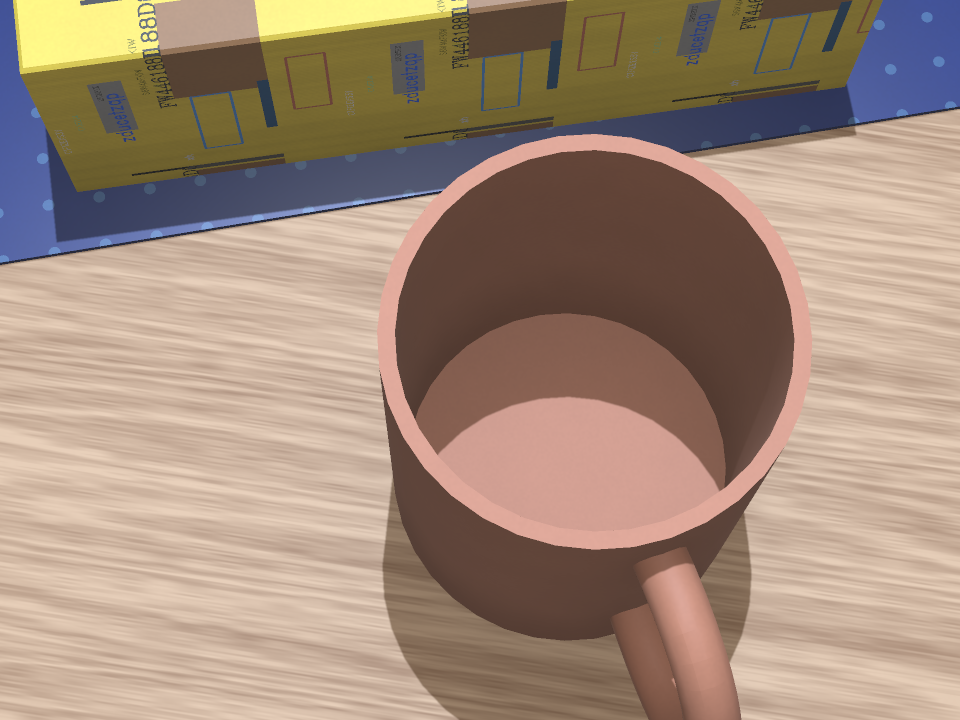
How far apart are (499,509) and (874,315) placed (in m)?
0.14

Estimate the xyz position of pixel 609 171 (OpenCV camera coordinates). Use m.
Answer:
(0.023, -0.033, 0.358)

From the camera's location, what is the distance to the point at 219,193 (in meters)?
0.45

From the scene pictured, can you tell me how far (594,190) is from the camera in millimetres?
367

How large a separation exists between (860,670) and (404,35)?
0.524ft

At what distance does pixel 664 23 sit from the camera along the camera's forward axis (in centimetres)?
40.8

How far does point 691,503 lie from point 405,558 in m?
0.06

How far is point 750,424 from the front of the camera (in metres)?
0.39

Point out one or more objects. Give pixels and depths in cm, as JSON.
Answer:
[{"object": "mug", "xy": [592, 397], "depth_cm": 43.0}]

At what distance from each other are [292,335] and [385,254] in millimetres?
27

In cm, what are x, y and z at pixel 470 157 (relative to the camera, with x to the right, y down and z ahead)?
(-0.2, -4.5, 44.9)

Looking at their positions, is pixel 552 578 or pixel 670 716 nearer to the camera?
pixel 552 578

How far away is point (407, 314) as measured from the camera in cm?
36.0

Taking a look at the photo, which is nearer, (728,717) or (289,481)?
(728,717)

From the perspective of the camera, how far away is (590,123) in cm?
45.1

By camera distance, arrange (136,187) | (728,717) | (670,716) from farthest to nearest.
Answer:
(136,187) > (670,716) > (728,717)

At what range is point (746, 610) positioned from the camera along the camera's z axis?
1.383ft

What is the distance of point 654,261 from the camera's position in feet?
1.29
